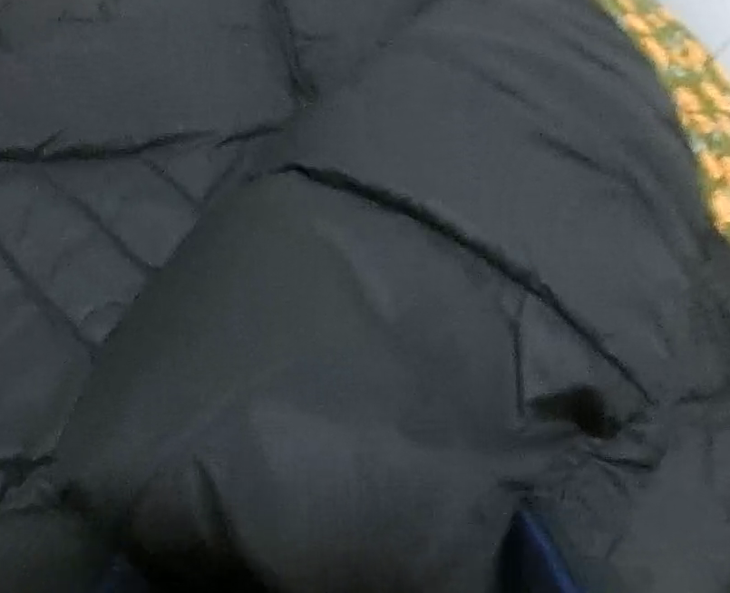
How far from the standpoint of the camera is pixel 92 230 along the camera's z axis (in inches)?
5.44

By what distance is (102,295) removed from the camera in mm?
131

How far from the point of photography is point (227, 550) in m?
0.08

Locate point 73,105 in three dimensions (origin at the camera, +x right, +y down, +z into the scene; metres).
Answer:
(-0.094, -0.066, 0.159)

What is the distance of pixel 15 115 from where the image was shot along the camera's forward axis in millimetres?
149

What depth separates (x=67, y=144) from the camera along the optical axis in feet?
0.48

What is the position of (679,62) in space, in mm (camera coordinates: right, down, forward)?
(347, -267, 507)

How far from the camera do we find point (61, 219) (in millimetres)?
136

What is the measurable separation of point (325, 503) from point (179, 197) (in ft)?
0.35

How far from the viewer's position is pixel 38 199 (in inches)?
5.37

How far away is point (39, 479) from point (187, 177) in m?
0.10

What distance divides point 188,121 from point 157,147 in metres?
0.02

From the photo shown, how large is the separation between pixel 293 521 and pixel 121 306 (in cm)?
7.9

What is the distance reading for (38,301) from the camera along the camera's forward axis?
0.12 metres

